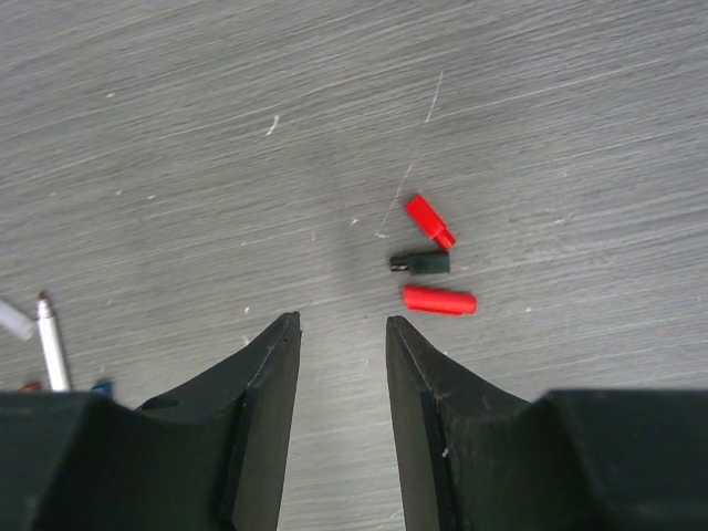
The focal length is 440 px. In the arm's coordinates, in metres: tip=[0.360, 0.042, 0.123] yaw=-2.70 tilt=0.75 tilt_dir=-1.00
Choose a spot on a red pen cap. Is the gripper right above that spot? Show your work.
Red pen cap: at (418, 209)
Going straight down, the gripper lands at: (366, 276)
Error right in the image ≈ 0.030 m
Error up in the image ≈ 0.039 m
Image right, in the arm's axes = (cos(yaw), sin(yaw)) = (cos(-2.70), sin(-2.70)) = (-0.904, -0.427)
Image up, in the arm's axes = (-sin(yaw), cos(yaw)) = (0.427, -0.904)
Move = error right * image right + error up * image up = 0.030 * (-0.904, -0.427) + 0.039 * (0.427, -0.904) = (-0.010, -0.048) m
Target = tip + move = (0.360, 0.042) + (-0.010, -0.048) = (0.350, -0.006) m
Distance to move = sqrt((-0.010)^2 + (-0.048)^2) = 0.049 m
Lined up (within 0.02 m)? 0.049 >= 0.02, so no
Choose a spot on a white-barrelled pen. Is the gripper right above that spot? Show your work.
White-barrelled pen: at (48, 326)
Going straight down, the gripper lands at: (366, 276)
Error right in the image ≈ -0.210 m
Error up in the image ≈ -0.037 m
Image right, in the arm's axes = (cos(yaw), sin(yaw)) = (cos(-2.70), sin(-2.70)) = (-0.904, -0.427)
Image up, in the arm's axes = (-sin(yaw), cos(yaw)) = (0.427, -0.904)
Move = error right * image right + error up * image up = -0.210 * (-0.904, -0.427) + (-0.037) * (0.427, -0.904) = (0.174, 0.123) m
Target = tip + move = (0.360, 0.042) + (0.174, 0.123) = (0.534, 0.165) m
Distance to move = sqrt(0.174^2 + 0.123^2) = 0.213 m
Lined up (within 0.02 m)? 0.213 >= 0.02, so no
